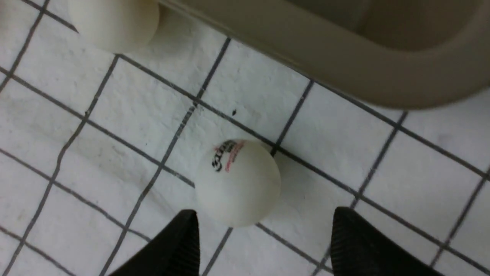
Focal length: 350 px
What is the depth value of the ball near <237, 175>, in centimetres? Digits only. 15.1
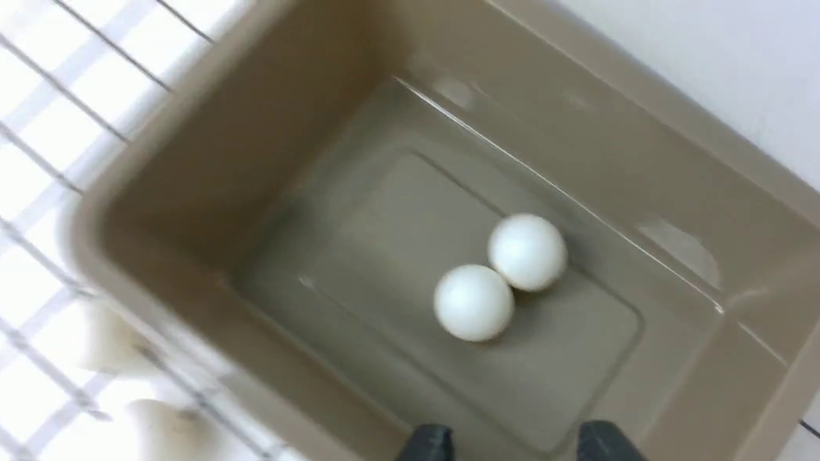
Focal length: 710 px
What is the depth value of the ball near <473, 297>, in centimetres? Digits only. 35.7
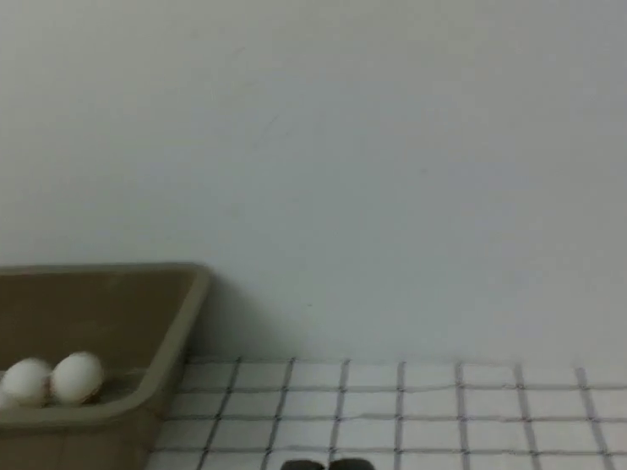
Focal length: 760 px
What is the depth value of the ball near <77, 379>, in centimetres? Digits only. 61.8
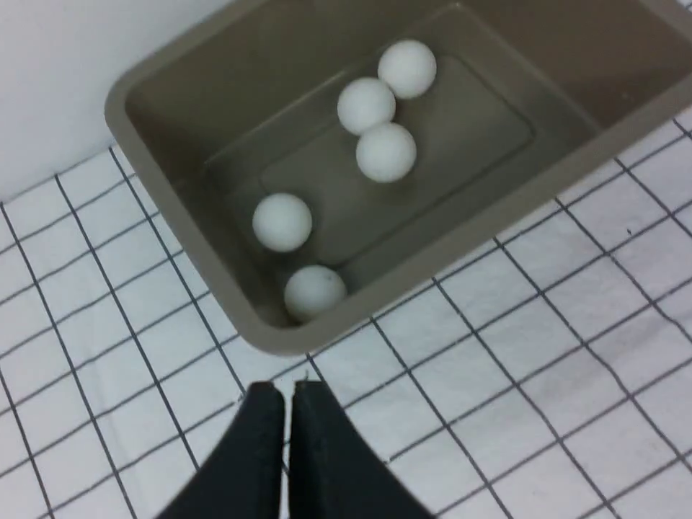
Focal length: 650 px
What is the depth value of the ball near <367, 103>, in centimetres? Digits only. 43.0
